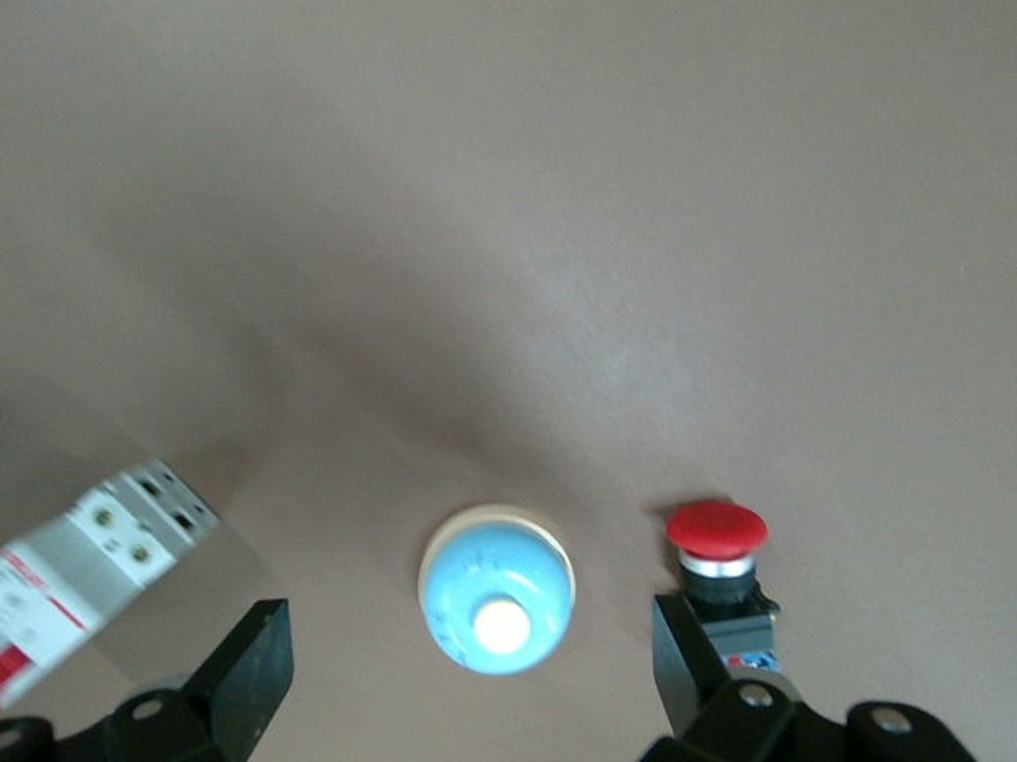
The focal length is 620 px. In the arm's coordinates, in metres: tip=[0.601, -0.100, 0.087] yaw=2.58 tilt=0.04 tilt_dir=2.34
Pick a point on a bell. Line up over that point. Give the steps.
Bell: at (496, 591)
Spot straight below the gripper: (474, 498)
Error right in the image: about 0.008 m
Error up in the image: about -0.024 m
Image right, in the arm's axes = (cos(yaw), sin(yaw)) = (cos(2.58), sin(2.58)) = (-0.846, 0.533)
Image up, in the arm's axes = (-sin(yaw), cos(yaw)) = (-0.533, -0.846)
Move = error right * image right + error up * image up = 0.008 * (-0.846, 0.533) + (-0.024) * (-0.533, -0.846) = (0.006, 0.025) m
New position = tip + move = (0.601, -0.100) + (0.006, 0.025) = (0.607, -0.075) m
Distance to move = sqrt(0.006^2 + 0.025^2) = 0.026 m
Already lined up (within 0.02 m)? 0.026 >= 0.02, so no
